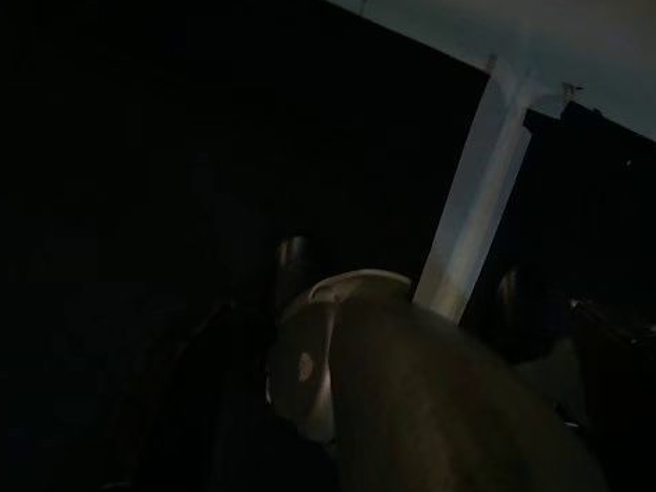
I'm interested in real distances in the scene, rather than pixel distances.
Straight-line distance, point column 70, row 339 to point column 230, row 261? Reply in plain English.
That's roughly 7.3 inches.
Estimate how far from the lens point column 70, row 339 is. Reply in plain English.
Roughly 24.4 inches.
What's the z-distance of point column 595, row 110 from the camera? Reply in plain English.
Point column 595, row 110 sits about 26.9 inches away.
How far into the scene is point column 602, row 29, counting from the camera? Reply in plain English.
It's roughly 26.5 inches from the lens.
